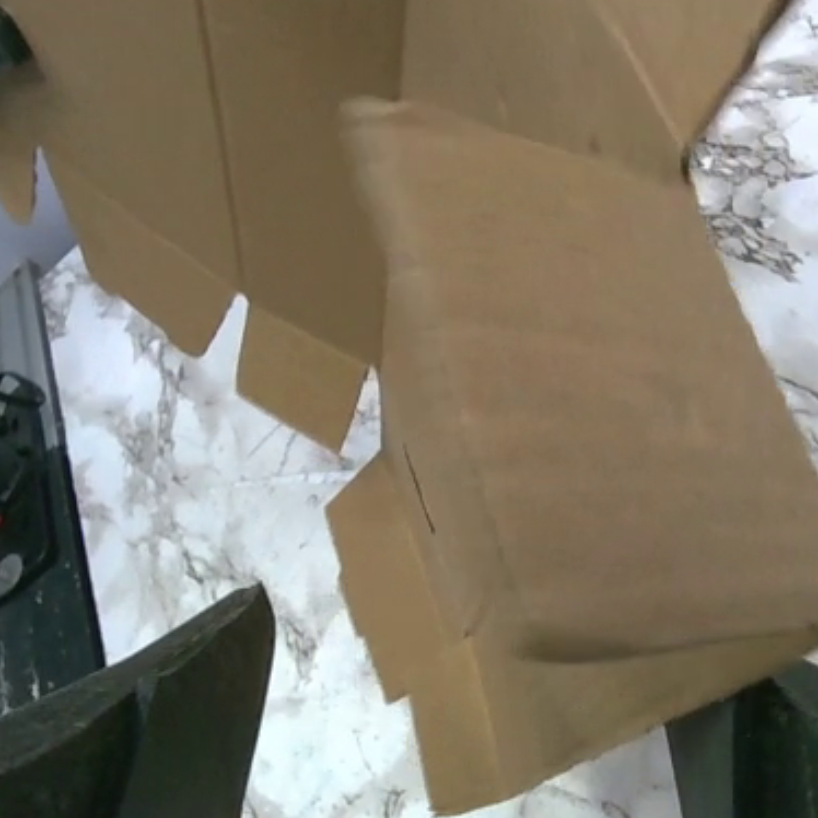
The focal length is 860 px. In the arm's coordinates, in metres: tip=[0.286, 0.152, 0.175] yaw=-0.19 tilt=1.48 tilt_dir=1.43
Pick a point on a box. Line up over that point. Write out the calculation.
Box: pixel (221, 125)
Where the gripper would land: (720, 804)
Gap right in the picture ≈ -0.054 m
Gap up in the picture ≈ 0.133 m
Picture right, in the arm's axes = (cos(yaw), sin(yaw)) = (cos(-0.19), sin(-0.19)) = (0.982, -0.189)
Picture up, in the arm's axes = (-sin(yaw), cos(yaw)) = (0.189, 0.982)
Move = gap right × picture right + gap up × picture up = -0.054 × (0.982, -0.189) + 0.133 × (0.189, 0.982) = (-0.028, 0.141) m
New position = tip + move = (0.286, 0.152) + (-0.028, 0.141) = (0.258, 0.293) m
Distance to move = √((-0.028)² + 0.141²) = 0.144 m
Lined up before the move (within 0.02 m)? 0.144 ≥ 0.02, so no
